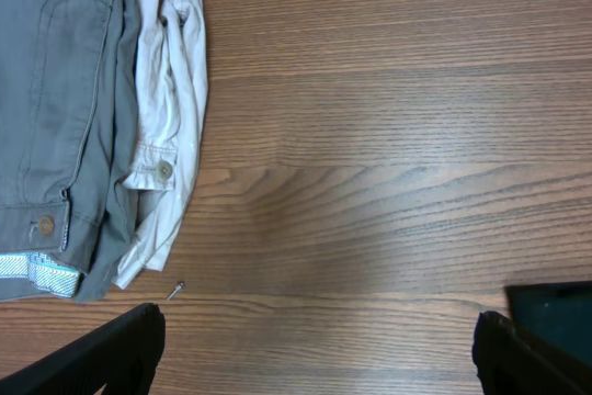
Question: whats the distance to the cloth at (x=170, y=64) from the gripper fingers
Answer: 0.293 m

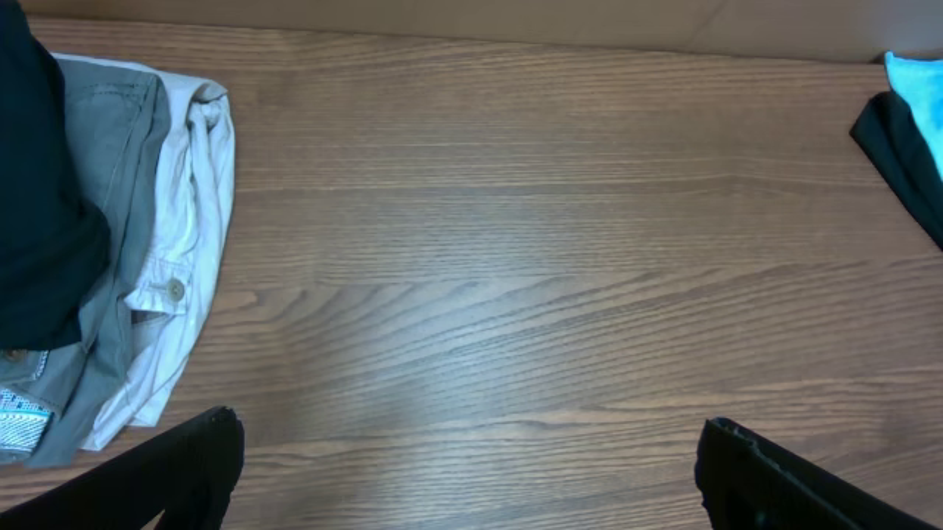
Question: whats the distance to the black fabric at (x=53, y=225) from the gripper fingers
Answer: 0.289 m

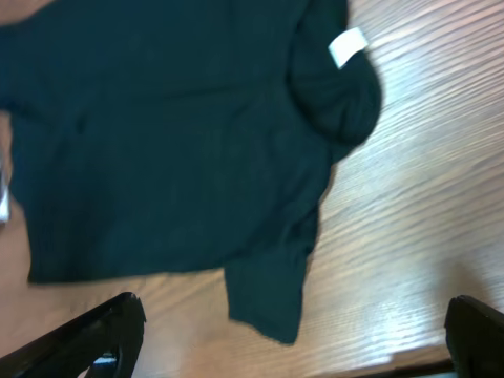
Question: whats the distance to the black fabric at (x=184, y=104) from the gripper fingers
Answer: 0.416 m

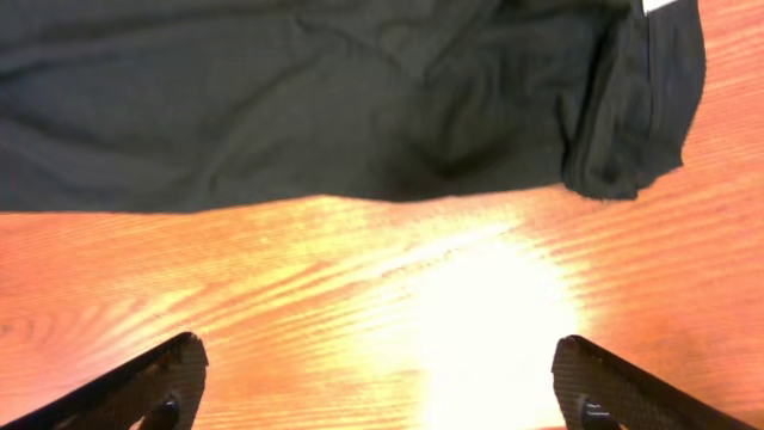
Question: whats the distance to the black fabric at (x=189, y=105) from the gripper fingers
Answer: 0.257 m

